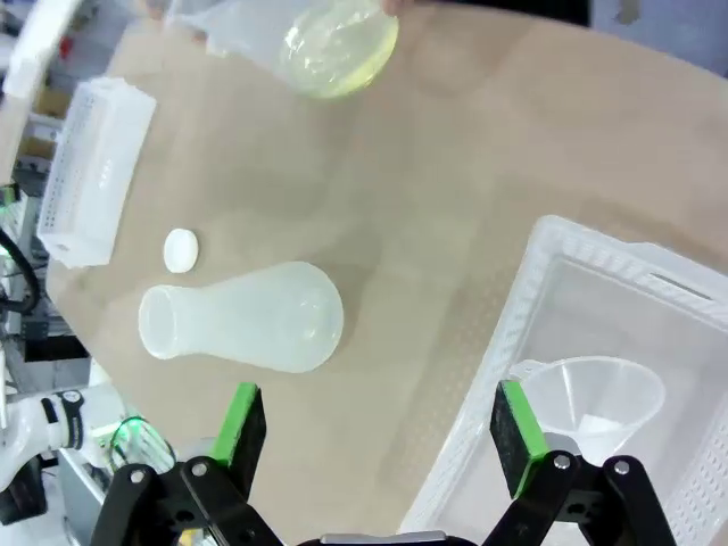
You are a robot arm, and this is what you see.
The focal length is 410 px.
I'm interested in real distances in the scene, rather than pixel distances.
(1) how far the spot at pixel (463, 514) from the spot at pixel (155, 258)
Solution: about 0.479 m
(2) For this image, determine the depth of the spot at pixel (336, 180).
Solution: about 0.385 m
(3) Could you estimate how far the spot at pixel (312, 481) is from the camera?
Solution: about 0.379 m
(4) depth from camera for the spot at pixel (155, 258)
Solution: about 0.505 m
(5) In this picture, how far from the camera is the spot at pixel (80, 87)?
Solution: about 0.546 m
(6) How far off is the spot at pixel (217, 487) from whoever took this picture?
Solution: about 0.091 m
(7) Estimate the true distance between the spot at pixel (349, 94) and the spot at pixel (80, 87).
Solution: about 0.544 m
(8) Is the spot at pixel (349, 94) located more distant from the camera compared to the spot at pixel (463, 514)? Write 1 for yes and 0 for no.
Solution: 1
